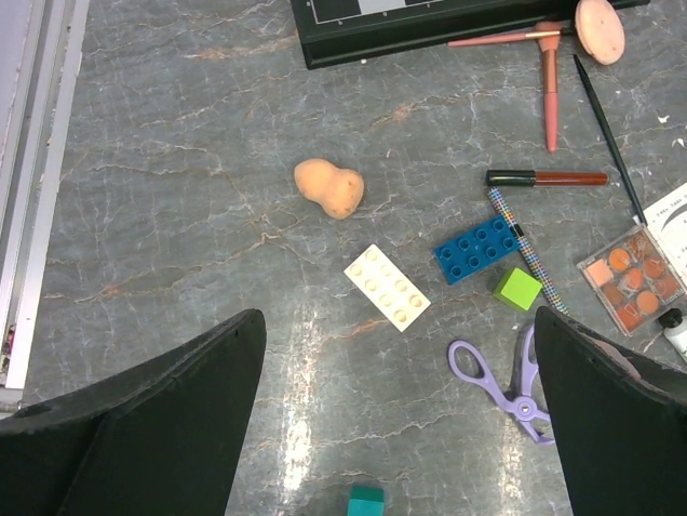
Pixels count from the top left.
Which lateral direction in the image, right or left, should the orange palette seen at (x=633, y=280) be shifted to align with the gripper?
left
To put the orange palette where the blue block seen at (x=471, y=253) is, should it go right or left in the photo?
left
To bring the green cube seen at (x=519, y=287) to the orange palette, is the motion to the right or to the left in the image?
right
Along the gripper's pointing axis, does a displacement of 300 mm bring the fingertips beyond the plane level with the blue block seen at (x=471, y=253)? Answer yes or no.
yes
